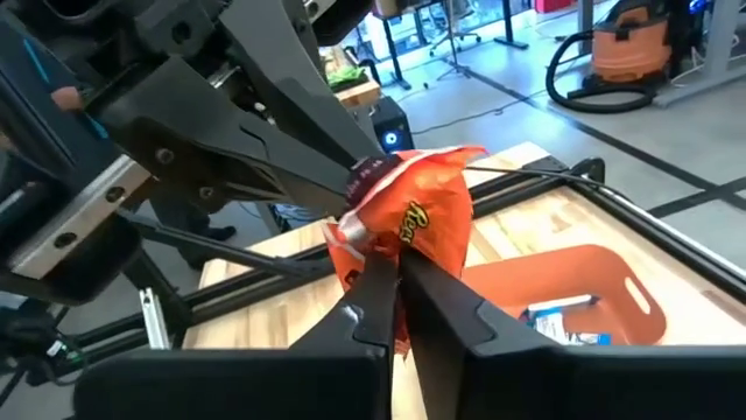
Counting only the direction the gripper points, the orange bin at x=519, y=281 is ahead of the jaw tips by 32.0 cm.
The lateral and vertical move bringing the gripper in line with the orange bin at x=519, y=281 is 17.7 cm right and 20.0 cm down.
